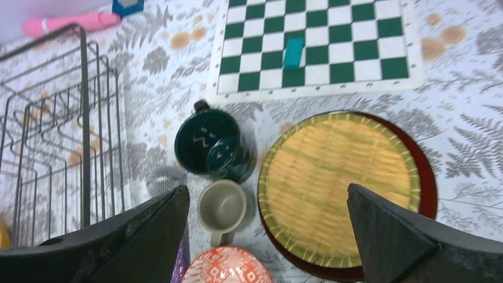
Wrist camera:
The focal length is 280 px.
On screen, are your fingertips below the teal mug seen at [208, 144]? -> Yes.
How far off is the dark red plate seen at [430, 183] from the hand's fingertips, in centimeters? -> 23.2 cm.
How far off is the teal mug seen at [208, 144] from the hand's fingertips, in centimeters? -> 28.3 cm.
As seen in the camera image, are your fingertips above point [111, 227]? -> Yes.
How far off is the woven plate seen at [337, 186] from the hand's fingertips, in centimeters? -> 20.0 cm.
